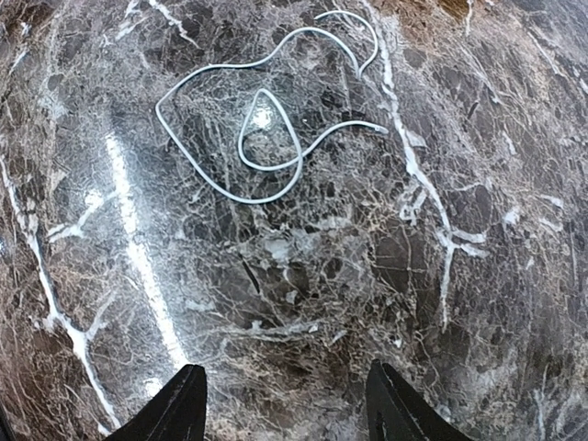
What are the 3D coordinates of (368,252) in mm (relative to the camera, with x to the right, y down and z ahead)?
(42, 15, 153)

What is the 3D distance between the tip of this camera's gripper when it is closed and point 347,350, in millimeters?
62

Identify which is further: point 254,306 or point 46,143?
point 46,143

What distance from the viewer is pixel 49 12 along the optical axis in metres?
0.196

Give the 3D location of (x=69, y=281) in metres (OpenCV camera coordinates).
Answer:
(-0.129, 0.036, 0.156)

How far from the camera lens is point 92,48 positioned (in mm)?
182

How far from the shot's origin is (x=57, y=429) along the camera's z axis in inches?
5.53

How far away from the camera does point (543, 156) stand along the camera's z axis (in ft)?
0.515

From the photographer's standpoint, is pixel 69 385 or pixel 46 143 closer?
pixel 69 385

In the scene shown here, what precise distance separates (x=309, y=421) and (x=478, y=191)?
0.155 meters

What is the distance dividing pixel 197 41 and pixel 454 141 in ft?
0.559

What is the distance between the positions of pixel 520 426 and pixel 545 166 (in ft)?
0.556

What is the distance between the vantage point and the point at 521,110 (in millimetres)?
162

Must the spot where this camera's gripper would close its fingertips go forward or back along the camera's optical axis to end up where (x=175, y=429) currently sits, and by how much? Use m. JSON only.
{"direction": "back", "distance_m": 0.026}

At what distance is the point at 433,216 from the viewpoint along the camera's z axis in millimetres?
154

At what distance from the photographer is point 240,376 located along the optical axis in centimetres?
14.6

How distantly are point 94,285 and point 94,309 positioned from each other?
0.55 inches

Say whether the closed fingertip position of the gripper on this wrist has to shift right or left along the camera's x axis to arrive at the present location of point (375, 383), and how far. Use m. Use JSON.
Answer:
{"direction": "right", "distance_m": 0.029}

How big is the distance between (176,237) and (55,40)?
0.216 meters

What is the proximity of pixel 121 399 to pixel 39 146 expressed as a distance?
0.577 ft

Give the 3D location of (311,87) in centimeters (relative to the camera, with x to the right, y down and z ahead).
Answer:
(1.5, -7.6, 16.8)

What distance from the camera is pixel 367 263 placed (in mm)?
152

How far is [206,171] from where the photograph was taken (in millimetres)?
162

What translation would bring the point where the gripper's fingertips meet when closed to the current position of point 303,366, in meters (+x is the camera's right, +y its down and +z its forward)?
(0.009, 0.020, 0.052)
